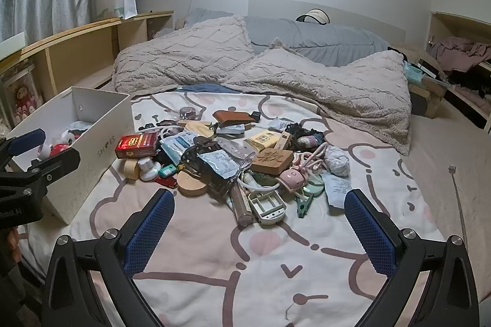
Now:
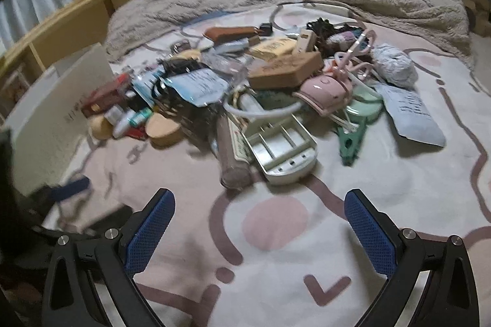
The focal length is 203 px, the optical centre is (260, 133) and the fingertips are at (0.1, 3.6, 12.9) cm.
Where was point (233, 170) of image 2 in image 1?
[244, 216]
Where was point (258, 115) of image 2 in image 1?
[256, 189]
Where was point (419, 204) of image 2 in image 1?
[337, 238]
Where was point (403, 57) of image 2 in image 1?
[343, 158]
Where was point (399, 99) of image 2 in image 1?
[334, 184]
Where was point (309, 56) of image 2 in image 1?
[286, 155]
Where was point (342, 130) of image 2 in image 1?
[299, 199]
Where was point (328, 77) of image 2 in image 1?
[295, 171]
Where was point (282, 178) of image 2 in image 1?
[268, 221]
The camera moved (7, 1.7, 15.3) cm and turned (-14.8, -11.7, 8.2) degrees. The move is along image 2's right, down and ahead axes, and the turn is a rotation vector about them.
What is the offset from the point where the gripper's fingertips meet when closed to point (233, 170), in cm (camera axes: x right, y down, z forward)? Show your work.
In image 1: (244, 216)
Lens distortion: small
Without the rotation = (244, 216) rotated by (14.8, 11.7, -8.2) degrees = (293, 158)
Shift in x = 293 − 233 = 60 px
Pixels from centre = 293 − 260 = 33 px
Depth = (focal length × move right − pixels from centre × move ahead) / shift = (203 × 7 − 33 × 15.3) / 60 = (1421 − 504.9) / 60 = 916.1 / 60 = 15.3 cm
Right of the camera = (x − centre x) × depth / focal length = (233 − 260) × 15.3 / 203 = -2.0 cm
Down from the camera = (y − centre y) × depth / focal length = (170 − 133) × 15.3 / 203 = 2.8 cm
Offset = (right, down, depth) − fingertips = (-2.0, 2.8, 15.3) − (0.1, 3.6, 12.9) = (-2.1, -0.8, 2.4) cm
Between the fingers? no
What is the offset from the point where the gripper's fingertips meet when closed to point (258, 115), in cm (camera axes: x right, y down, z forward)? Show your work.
In image 1: (256, 189)
Lens distortion: small
Without the rotation = (256, 189) rotated by (14.8, 11.7, -8.2) degrees = (302, 133)
Shift in x = 302 − 258 = 44 px
Pixels from centre = 302 − 260 = 42 px
Depth = (focal length × move right − pixels from centre × move ahead) / shift = (203 × 7 − 42 × 15.3) / 44 = (1421 − 642.6) / 44 = 778.4 / 44 = 17.7 cm
Right of the camera = (x − centre x) × depth / focal length = (258 − 260) × 17.7 / 203 = -0.2 cm
Down from the camera = (y − centre y) × depth / focal length = (115 − 133) × 17.7 / 203 = -1.6 cm
Offset = (right, down, depth) − fingertips = (-0.2, -1.6, 17.7) − (0.1, 3.6, 12.9) = (-0.3, -5.2, 4.8) cm
Between the fingers? no
